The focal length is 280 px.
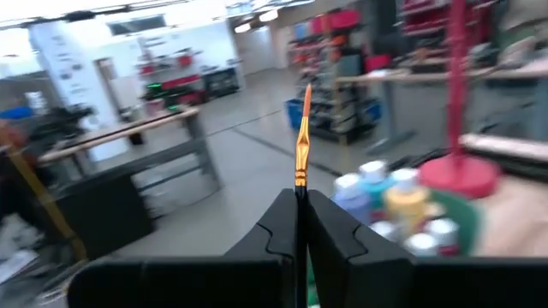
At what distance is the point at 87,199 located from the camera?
2056 millimetres

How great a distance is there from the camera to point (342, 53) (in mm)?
2747

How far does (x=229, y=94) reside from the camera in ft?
17.680

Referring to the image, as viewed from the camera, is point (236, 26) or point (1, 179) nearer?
point (1, 179)

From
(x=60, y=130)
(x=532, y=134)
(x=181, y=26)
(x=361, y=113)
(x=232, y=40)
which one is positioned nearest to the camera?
(x=532, y=134)

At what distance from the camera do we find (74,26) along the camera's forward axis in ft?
12.392

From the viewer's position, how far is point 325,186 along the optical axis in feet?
8.295

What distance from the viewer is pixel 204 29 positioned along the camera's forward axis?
16.132 ft

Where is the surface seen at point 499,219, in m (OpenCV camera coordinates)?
(0.381, 0.107, 0.468)

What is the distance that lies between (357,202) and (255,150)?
3456 mm

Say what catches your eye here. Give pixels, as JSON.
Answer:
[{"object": "thin brush", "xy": [301, 137]}]

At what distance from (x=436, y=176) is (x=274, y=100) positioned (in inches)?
196.77

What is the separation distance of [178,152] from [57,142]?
1020 millimetres

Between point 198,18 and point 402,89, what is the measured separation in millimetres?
3875

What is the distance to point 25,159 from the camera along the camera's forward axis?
202.0cm

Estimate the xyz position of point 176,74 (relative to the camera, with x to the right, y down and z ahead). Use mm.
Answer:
(-1728, -1424, 4797)

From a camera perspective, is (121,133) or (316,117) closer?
(121,133)

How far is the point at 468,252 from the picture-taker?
326 millimetres
